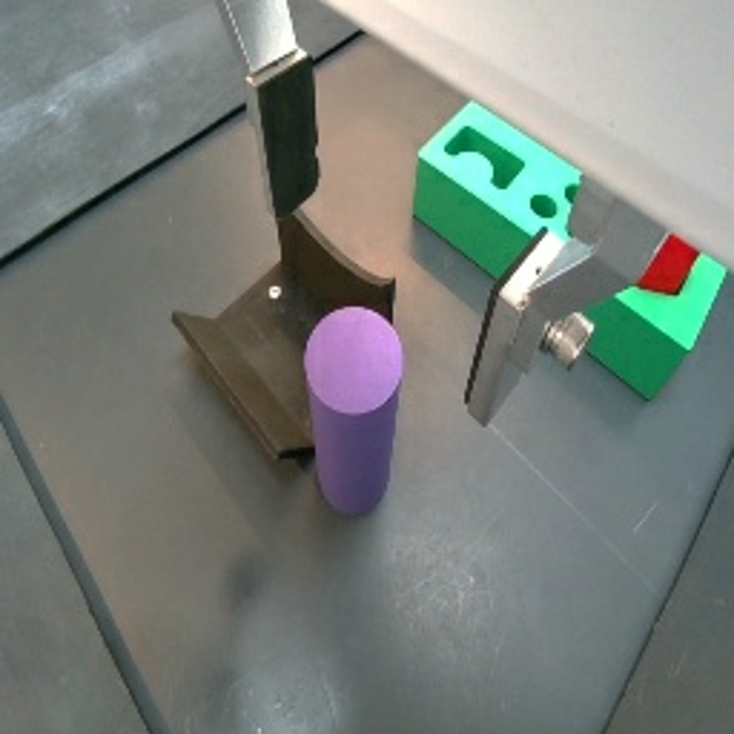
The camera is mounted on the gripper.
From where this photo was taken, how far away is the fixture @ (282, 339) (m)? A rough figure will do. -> 0.35 m
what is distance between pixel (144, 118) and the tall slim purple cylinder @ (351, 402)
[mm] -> 361 mm
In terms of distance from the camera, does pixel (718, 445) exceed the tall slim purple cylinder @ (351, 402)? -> yep
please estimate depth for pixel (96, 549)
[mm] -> 284 mm
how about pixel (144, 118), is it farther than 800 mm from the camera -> nope
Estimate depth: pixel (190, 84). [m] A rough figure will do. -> 0.46 m
